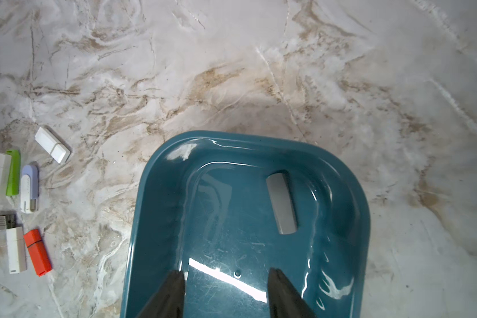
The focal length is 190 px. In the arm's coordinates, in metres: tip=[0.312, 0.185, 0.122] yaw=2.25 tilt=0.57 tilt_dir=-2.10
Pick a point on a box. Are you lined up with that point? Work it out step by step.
Box: at (224, 222)
Going straight down, the gripper lands at: (251, 231)
Gap right in the picture ≈ -0.028 m
Gap up in the picture ≈ 0.007 m
Picture right, in the arm's axes = (cos(yaw), sin(yaw)) = (cos(2.25), sin(2.25)) = (-0.628, 0.778)
Picture up, in the arm's axes = (-sin(yaw), cos(yaw)) = (-0.778, -0.628)
Move = gap right × picture right + gap up × picture up = -0.028 × (-0.628, 0.778) + 0.007 × (-0.778, -0.628) = (0.012, -0.026) m
Goal = tip + move = (0.312, 0.185) + (0.012, -0.026) = (0.324, 0.159) m
Distance to move = √(0.012² + (-0.026)²) = 0.029 m
Lined up (within 0.02 m)? 0.029 ≥ 0.02, so no
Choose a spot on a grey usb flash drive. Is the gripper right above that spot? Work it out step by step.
Grey usb flash drive: at (281, 203)
Going straight down, the gripper lands at: (251, 231)
Gap right in the picture ≈ 0.030 m
Gap up in the picture ≈ 0.027 m
Picture right, in the arm's axes = (cos(yaw), sin(yaw)) = (cos(2.25), sin(2.25)) = (-0.628, 0.778)
Picture up, in the arm's axes = (-sin(yaw), cos(yaw)) = (-0.778, -0.628)
Move = gap right × picture right + gap up × picture up = 0.030 × (-0.628, 0.778) + 0.027 × (-0.778, -0.628) = (-0.040, 0.006) m
Goal = tip + move = (0.312, 0.185) + (-0.040, 0.006) = (0.272, 0.191) m
Distance to move = √((-0.040)² + 0.006²) = 0.040 m
Lined up (within 0.02 m)? 0.040 ≥ 0.02, so no
